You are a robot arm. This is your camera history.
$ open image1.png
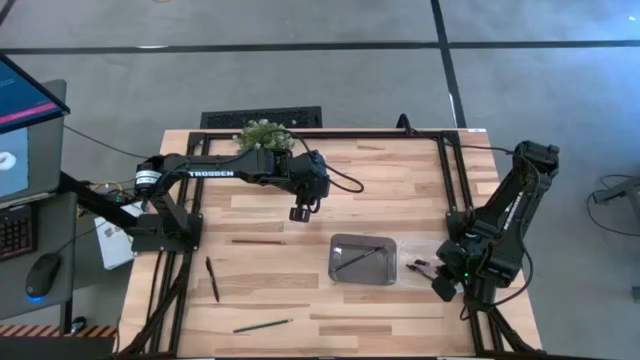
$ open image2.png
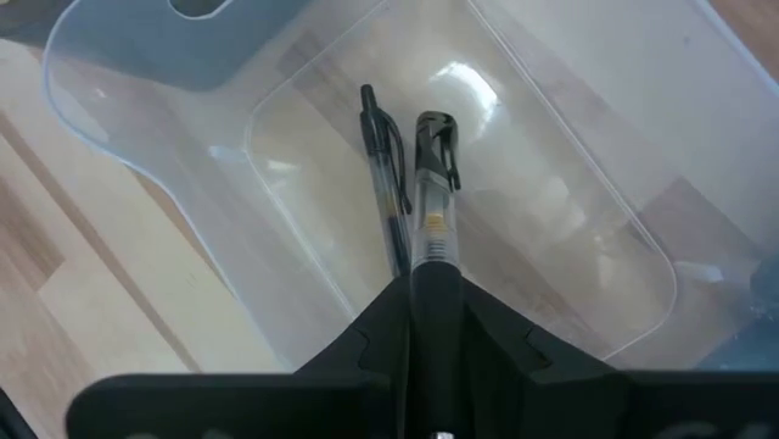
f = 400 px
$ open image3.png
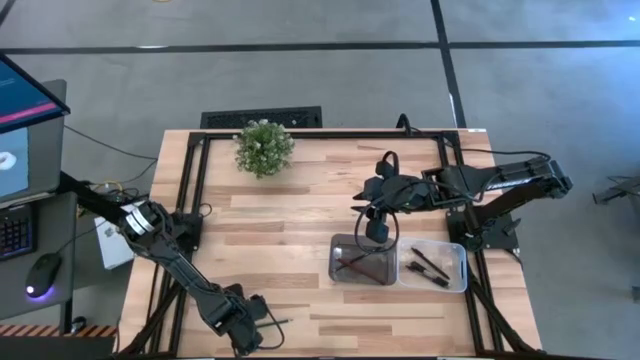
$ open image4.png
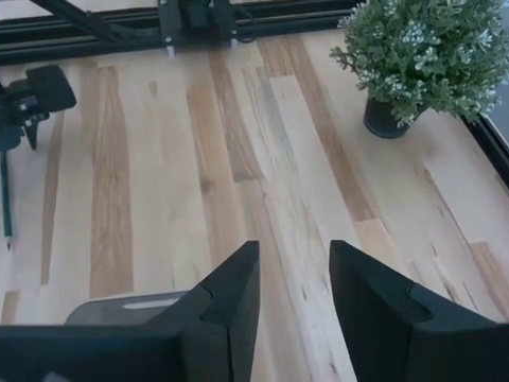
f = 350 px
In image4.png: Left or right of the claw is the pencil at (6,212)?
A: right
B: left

B: left

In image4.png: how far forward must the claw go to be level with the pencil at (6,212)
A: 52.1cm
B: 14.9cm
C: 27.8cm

C: 27.8cm

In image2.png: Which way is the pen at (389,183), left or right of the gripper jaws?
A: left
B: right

A: left

